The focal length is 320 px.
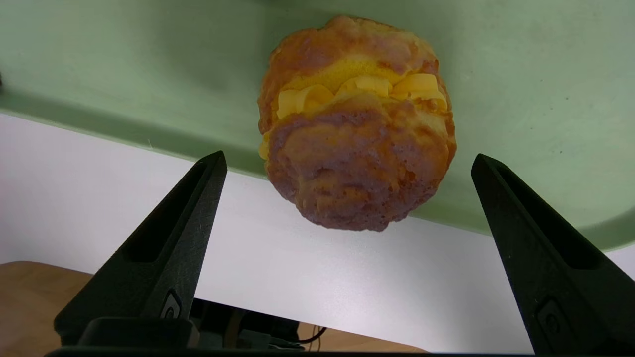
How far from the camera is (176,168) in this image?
17.8cm

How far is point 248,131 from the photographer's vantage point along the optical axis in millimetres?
160

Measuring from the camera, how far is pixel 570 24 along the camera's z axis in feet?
0.413

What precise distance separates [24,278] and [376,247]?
1.988 m

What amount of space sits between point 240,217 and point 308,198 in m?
0.100

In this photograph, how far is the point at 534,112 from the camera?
145 millimetres

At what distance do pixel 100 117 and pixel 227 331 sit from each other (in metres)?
0.230

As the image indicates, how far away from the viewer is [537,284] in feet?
0.284

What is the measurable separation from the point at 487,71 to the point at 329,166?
0.089 meters

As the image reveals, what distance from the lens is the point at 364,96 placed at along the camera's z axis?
0.315 ft

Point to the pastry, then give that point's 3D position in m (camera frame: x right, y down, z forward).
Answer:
[354,134], at (0.010, -0.014, 0.096)

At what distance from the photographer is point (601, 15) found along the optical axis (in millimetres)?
124

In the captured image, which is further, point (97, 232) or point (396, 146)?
point (97, 232)

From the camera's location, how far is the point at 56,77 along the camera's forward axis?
0.153 meters

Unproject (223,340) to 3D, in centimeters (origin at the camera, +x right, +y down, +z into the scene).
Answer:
(-9.1, 14.9, 30.3)

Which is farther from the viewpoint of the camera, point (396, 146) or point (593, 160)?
point (593, 160)

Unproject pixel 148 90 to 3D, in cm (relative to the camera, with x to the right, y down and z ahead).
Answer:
(-8.1, -4.4, 15.3)

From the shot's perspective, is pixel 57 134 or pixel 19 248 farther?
pixel 19 248
